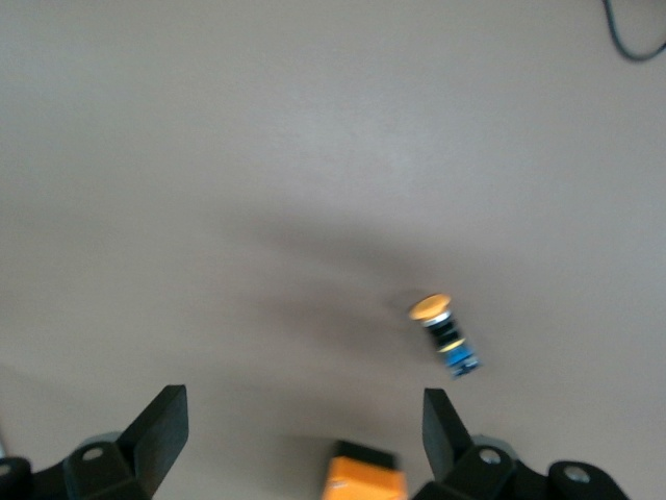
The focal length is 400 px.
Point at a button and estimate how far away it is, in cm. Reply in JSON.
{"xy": [444, 331], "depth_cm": 39.6}
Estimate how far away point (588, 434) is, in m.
0.434
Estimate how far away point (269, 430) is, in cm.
46.2
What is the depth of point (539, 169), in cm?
39.2
